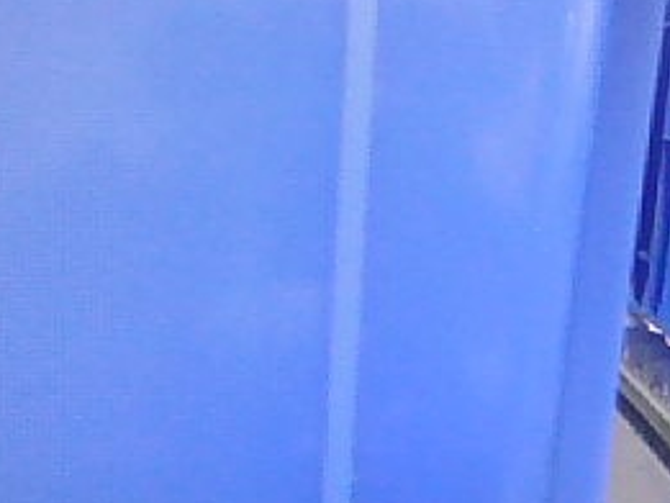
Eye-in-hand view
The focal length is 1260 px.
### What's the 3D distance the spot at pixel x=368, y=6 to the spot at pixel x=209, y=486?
7.5 centimeters

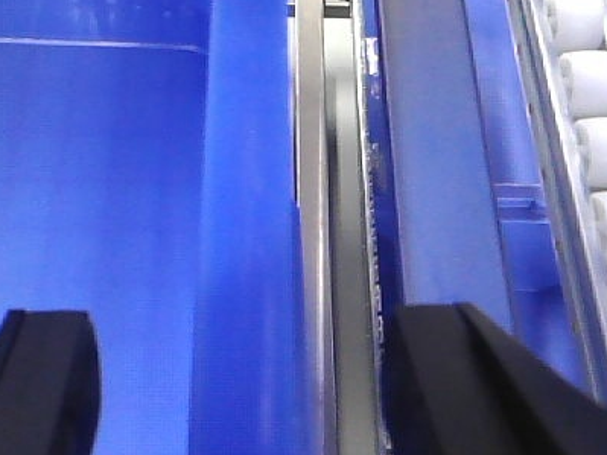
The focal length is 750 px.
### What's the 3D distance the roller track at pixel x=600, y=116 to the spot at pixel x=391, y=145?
10.5 centimeters

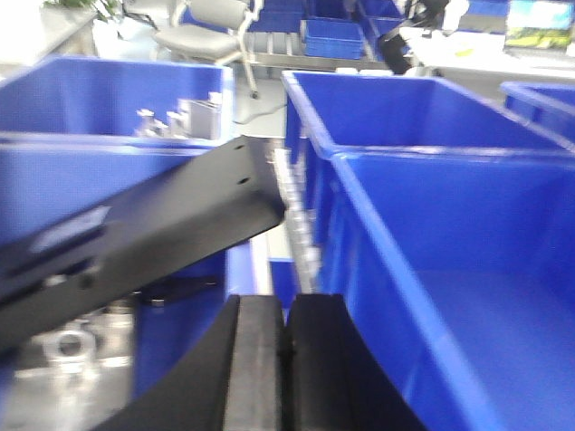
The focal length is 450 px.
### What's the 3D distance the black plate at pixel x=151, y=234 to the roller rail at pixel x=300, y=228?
37.7 centimeters

